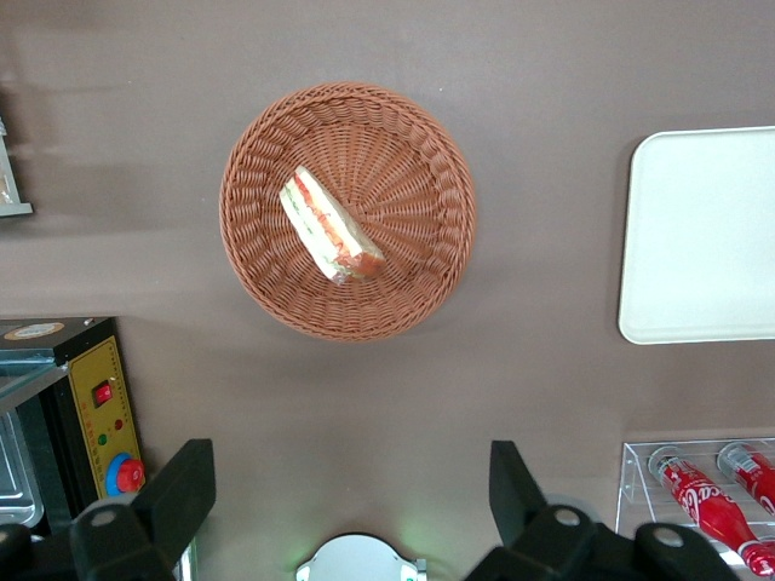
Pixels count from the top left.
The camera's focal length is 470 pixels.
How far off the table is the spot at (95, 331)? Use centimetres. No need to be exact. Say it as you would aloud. Five centimetres.
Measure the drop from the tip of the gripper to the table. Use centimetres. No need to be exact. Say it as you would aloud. Forty-five centimetres.
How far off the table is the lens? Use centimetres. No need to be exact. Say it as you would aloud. Fifty-nine centimetres.
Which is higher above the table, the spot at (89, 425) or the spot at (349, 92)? The spot at (89, 425).
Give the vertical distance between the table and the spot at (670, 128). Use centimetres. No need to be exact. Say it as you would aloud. Zero centimetres.
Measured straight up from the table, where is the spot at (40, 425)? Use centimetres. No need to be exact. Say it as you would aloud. Thirteen centimetres.
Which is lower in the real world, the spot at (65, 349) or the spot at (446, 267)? The spot at (446, 267).
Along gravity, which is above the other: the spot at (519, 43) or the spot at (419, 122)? The spot at (419, 122).
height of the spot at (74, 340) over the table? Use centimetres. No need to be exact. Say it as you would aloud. Eight centimetres.
